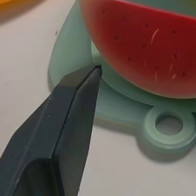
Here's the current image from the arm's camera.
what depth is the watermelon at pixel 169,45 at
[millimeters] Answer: It's 206 mm away.
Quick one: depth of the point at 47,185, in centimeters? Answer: I'd estimate 8.9 cm.
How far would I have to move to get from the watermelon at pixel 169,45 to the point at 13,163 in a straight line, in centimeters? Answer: Straight line: 14.4 cm.
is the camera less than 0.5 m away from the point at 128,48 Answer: Yes
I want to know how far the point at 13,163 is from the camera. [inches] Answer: It's about 3.3 in away.
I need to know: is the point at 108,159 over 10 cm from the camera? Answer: Yes
